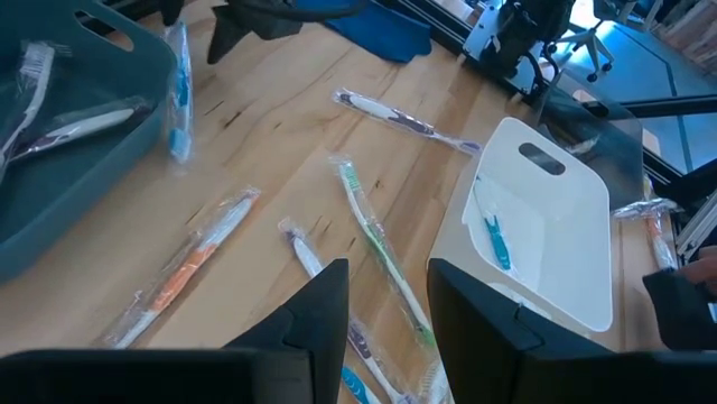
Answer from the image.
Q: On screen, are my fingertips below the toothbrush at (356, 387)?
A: No
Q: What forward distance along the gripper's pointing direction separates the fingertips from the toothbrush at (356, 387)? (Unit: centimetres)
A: About 10.4 cm
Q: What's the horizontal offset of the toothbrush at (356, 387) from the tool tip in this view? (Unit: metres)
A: Left: 0.013 m
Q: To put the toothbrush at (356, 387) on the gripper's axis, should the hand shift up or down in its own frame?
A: Down
